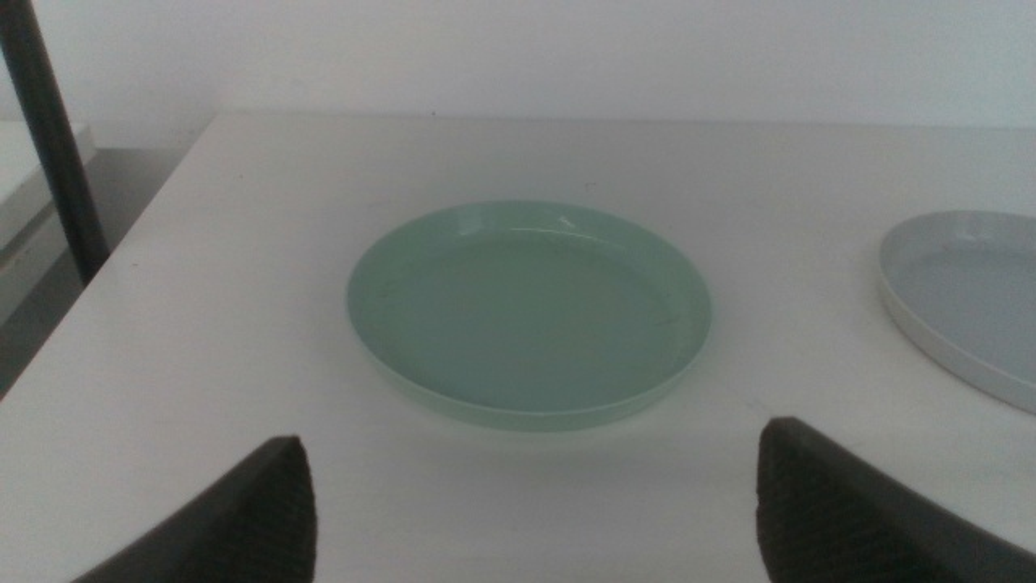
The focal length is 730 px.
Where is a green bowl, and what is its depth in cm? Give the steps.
Position in the image: (530, 308)
Edges: (346, 297), (705, 332)
Size in the image = sqrt((705 - 346)^2 + (332 - 297)^2) = 361 px
Actual size: about 17.7 cm
Depth = focal length * actual size / size in the image = 730 * 17.7 / 361 = 35.8 cm
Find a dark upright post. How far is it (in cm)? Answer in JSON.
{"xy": [49, 136], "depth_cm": 36.3}
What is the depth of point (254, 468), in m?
0.101
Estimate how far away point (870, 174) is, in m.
0.544
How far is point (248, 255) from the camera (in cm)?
42.3
